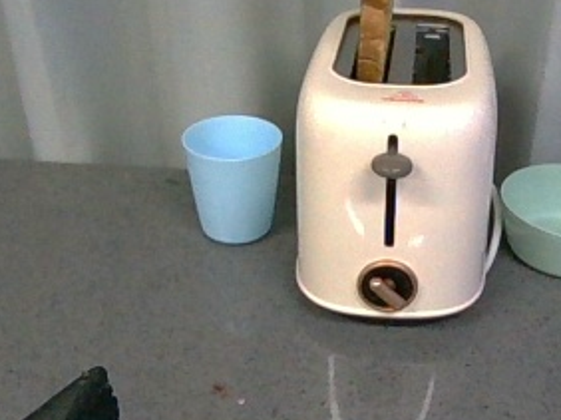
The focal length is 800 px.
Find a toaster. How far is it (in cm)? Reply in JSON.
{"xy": [398, 217], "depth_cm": 49.7}
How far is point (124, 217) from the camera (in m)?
0.674
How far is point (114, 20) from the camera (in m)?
0.702
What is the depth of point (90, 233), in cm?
65.1
